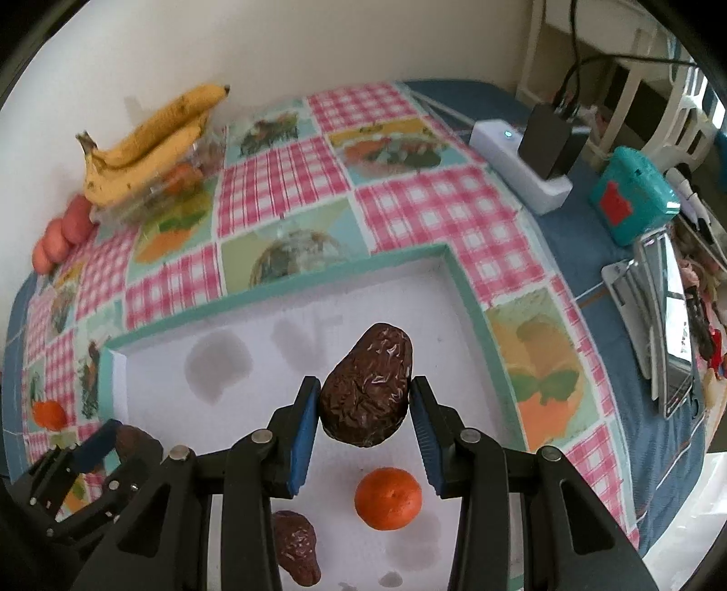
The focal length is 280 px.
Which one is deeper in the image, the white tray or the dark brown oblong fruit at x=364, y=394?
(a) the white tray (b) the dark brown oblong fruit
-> a
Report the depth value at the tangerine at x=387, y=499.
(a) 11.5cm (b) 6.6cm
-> a
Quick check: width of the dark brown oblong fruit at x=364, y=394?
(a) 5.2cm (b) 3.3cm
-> b
